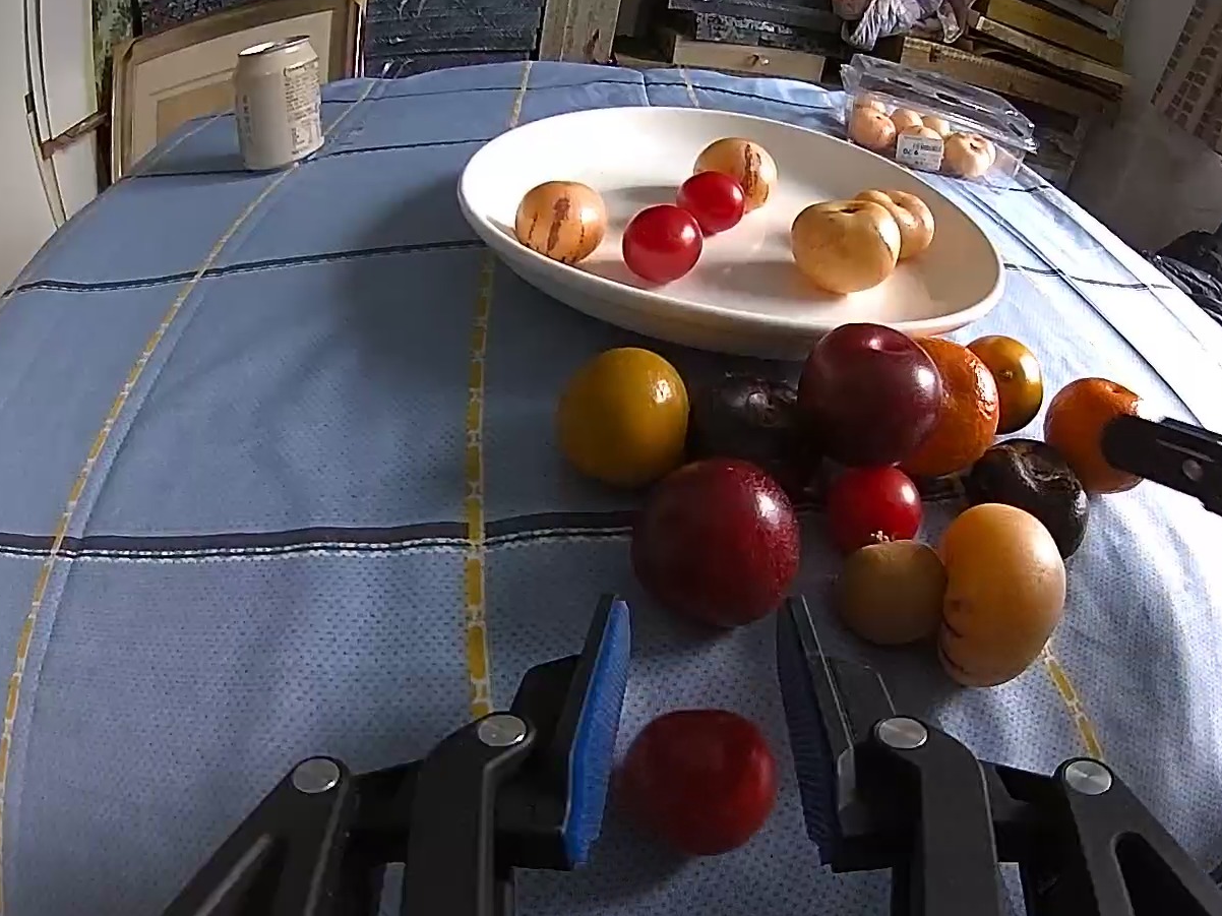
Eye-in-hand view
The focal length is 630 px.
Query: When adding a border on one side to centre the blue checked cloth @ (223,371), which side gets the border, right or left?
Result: left
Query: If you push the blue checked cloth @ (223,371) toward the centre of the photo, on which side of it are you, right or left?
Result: left
